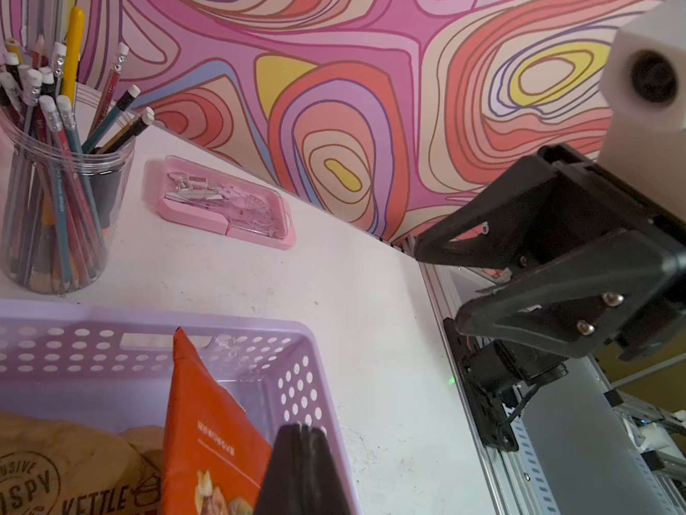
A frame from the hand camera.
1. Which side should I shove the pink case located at (186, 214) from, left or right, so it slides out of the frame across the more distant side edge?
1) left
2) right
1
2. If a hand at the photo's centre retreats from the pink case located at (186, 214), does it go right or left?
1) right
2) left
1
3. If you faced the camera, which of your ears, right or left, would be farther from the tan bag located at (45, 492)?
1) left
2) right
1
4. If the image were flipped top to bottom before planning, on which side, right or left, would the tan bag located at (45, 492) appear?
1) right
2) left
2
